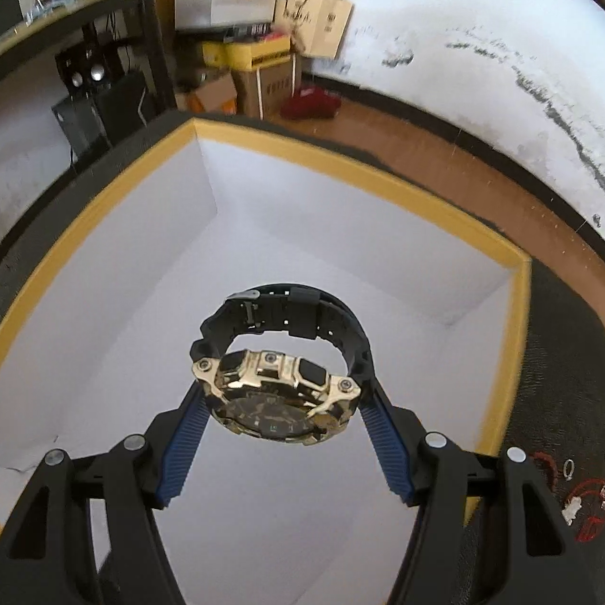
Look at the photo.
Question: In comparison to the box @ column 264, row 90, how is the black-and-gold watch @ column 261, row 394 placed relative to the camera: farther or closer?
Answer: Closer

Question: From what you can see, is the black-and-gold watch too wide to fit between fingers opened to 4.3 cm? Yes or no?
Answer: Yes

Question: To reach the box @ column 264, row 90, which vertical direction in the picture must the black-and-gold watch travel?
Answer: Up

